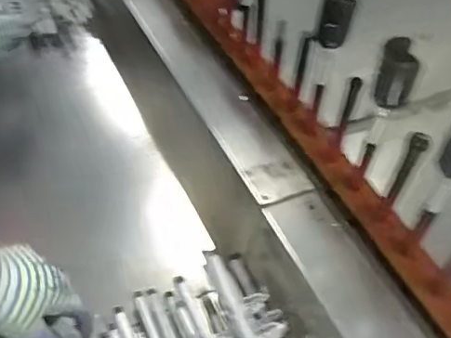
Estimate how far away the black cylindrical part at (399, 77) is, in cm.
57.5
